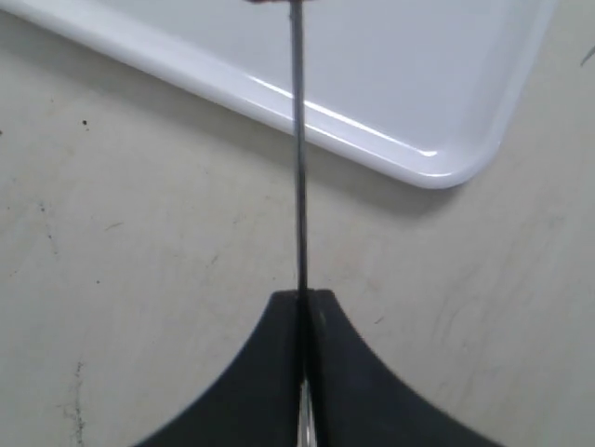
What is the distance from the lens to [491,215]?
0.734 feet

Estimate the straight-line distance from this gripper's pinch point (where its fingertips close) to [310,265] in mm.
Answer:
95

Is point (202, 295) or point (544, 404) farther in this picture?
point (544, 404)

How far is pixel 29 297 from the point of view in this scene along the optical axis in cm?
19.9

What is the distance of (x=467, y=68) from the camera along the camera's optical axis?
218 millimetres

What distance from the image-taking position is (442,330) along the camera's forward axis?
0.22 meters

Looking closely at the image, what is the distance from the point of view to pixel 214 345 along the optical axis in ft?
0.69

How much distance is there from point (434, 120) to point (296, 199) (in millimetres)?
76

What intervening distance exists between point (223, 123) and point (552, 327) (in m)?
0.19

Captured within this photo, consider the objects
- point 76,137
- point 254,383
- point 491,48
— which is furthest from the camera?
point 491,48

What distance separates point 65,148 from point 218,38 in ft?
0.27

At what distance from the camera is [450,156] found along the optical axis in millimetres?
216

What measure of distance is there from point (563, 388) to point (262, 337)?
8.36 inches

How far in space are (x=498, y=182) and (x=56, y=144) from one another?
0.666 feet

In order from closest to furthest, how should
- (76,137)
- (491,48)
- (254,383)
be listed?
(254,383), (76,137), (491,48)

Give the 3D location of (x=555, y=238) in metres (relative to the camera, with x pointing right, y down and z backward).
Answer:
(0.128, 0.018, -0.229)

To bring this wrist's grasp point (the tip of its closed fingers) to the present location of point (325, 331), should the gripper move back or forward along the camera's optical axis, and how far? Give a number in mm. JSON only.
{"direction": "back", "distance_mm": 27}

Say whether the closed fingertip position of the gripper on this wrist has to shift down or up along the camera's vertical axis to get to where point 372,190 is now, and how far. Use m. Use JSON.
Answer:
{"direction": "up", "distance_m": 0.038}

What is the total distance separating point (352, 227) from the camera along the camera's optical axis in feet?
0.71

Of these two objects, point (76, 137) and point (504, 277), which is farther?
point (504, 277)

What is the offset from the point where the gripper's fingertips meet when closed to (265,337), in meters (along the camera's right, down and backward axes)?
(-0.008, -0.005, 0.029)

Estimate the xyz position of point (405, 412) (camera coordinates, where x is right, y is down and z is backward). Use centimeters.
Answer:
(1.6, 3.0, -6.6)

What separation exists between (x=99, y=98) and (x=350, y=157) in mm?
112

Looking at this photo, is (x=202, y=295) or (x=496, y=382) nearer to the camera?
(x=202, y=295)

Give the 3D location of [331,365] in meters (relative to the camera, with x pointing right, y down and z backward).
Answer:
(0.006, 0.028, -0.080)

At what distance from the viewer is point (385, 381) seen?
0.247 feet

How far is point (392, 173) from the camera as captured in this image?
0.21 metres
